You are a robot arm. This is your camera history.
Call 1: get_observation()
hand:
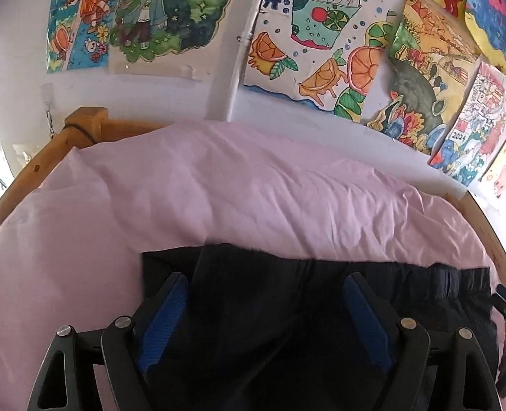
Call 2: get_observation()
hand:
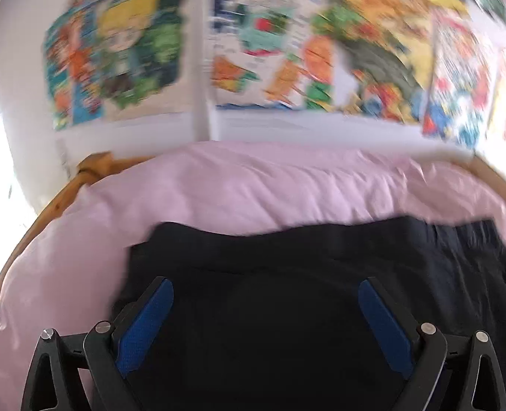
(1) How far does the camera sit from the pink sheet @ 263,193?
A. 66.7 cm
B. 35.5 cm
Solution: B. 35.5 cm
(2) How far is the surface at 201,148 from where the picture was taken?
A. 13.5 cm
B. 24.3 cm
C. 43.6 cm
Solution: C. 43.6 cm
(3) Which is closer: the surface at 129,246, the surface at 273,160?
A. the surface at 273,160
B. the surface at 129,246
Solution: B. the surface at 129,246
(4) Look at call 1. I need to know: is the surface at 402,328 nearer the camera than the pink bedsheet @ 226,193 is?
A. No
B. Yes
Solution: B. Yes
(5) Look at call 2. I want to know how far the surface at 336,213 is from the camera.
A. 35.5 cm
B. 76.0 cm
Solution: A. 35.5 cm
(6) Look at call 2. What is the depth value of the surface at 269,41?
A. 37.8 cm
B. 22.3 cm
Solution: A. 37.8 cm
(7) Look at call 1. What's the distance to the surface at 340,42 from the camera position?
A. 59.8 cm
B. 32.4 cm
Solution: B. 32.4 cm
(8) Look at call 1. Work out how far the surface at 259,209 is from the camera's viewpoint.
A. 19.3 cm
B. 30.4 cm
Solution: B. 30.4 cm
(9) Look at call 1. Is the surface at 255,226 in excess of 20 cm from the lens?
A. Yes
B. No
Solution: A. Yes
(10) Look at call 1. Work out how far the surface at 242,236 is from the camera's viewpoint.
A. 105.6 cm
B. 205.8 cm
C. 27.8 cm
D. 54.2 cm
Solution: C. 27.8 cm
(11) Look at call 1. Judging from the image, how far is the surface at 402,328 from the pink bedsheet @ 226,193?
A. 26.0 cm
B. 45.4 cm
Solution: A. 26.0 cm
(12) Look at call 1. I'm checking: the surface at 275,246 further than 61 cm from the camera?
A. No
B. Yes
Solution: A. No
